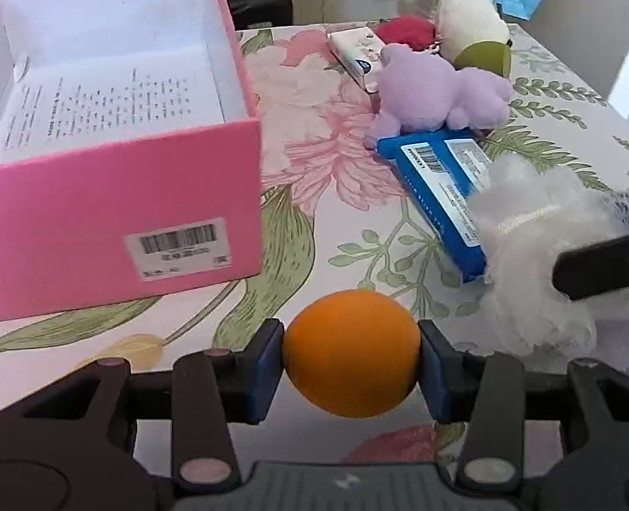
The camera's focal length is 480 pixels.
1. Can you estimate how far the blue packet near <437, 181> is from the small white carton near <356, 55>? Roughly is fine.
~17 centimeters.
2. Ranking the small white carton near <356, 55> and the puff near <528, 233> by distance from the camera, which comes out farther?
The small white carton.
3. Is it the case that the orange foam ball near <350, 353> is closer to the camera than the blue packet near <437, 181>?
Yes.
4. The purple plush toy near <437, 91> closer than 50 centimeters to the lens?
Yes.
5. What's farther from the viewpoint: point <604, 443> or the open pink box near <67, 207>?
The open pink box near <67, 207>.
6. Camera distance of the flowered table near <326, 181>? Roughly is fine.
~33 centimeters.
